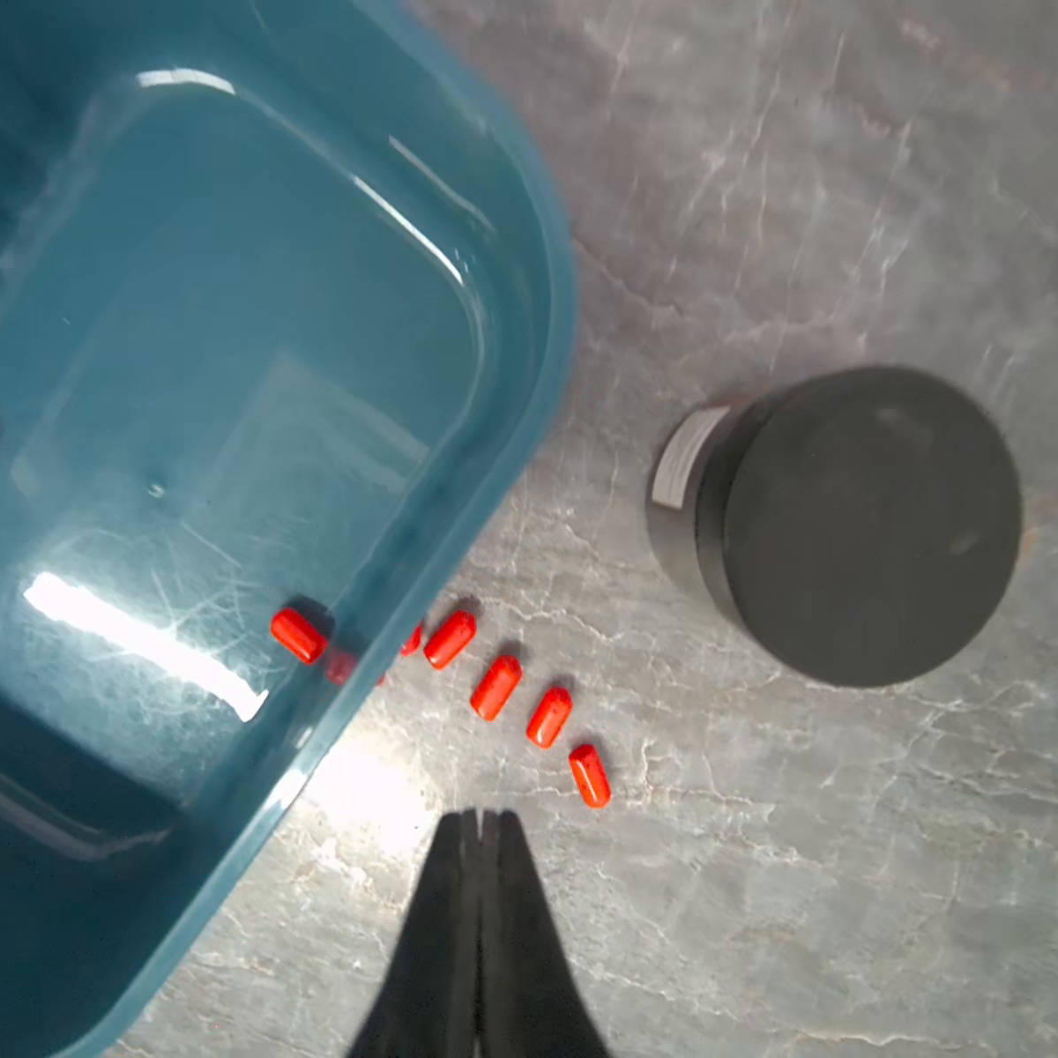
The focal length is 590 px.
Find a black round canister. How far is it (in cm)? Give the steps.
Pixel: (866, 527)
Edge pixels: (801, 381), (881, 687)
Span in pixels = sqrt((881 - 801)^2 + (687 - 381)^2) = 316 px
Real span: about 6.8 cm
Depth = focal length * real span / span in pixels = 590 * 6.8 / 316 = 12.7 cm
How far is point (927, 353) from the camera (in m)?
0.188
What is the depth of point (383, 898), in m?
0.203
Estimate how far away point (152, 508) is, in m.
0.185
